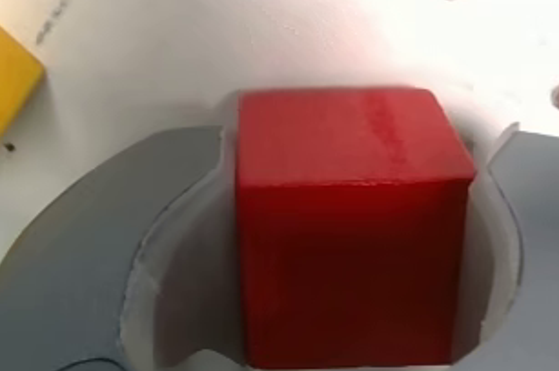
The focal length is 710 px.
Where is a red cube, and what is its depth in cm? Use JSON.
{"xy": [352, 175], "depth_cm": 11.3}
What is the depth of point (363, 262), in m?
0.117
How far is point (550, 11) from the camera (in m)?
0.147
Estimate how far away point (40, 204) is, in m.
0.170
